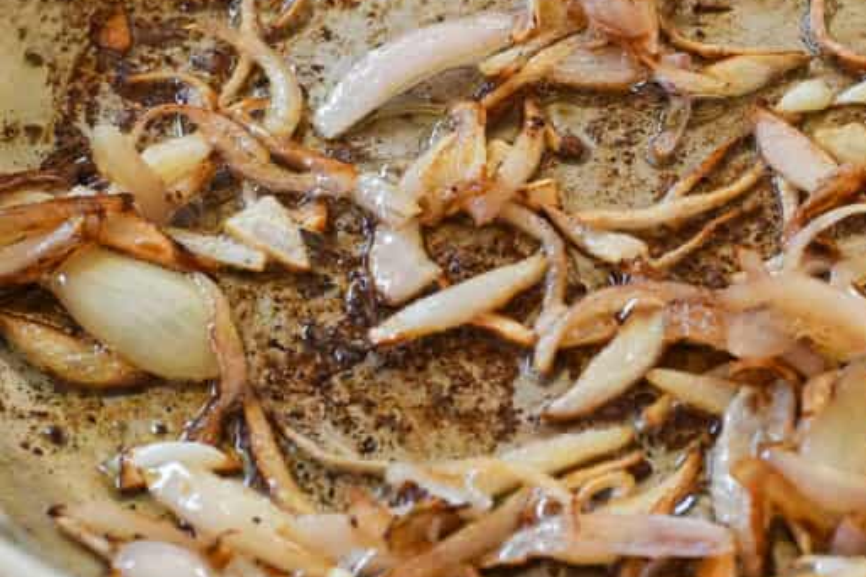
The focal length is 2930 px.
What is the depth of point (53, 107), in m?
0.654
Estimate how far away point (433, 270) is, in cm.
61.1
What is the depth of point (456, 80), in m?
0.654
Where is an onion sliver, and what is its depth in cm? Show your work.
Location: (615, 539)
Endpoints: (503, 544), (728, 535)
Size in pixels = sqrt((728 - 503)**2 + (544 - 535)**2) = 225 px
True size ~ 4.3 cm
Distance = focal length * true size / size in pixels = 2930 * 4.3 / 225 = 56.0 cm
